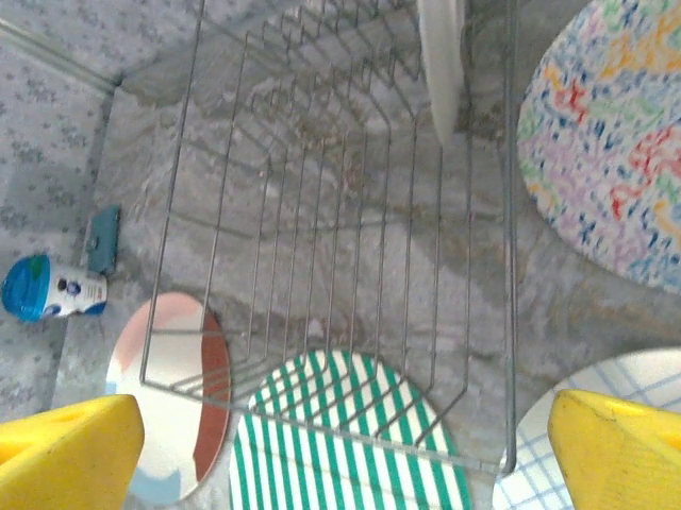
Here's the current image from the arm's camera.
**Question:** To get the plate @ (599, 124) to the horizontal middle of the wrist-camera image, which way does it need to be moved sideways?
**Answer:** left

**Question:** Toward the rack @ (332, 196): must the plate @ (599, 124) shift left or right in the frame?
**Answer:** left

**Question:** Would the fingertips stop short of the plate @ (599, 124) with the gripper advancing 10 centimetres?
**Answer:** Yes.

